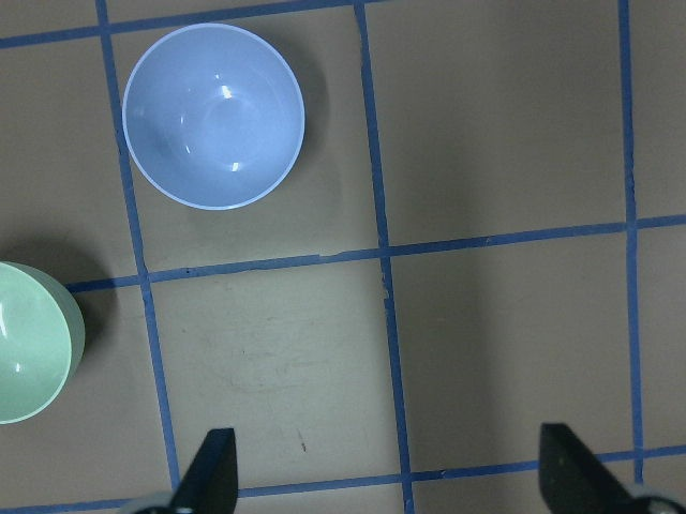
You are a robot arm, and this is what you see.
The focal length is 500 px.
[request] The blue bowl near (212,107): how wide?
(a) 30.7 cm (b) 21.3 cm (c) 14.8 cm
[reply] c
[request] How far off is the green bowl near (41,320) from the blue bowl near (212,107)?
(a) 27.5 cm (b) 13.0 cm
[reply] a
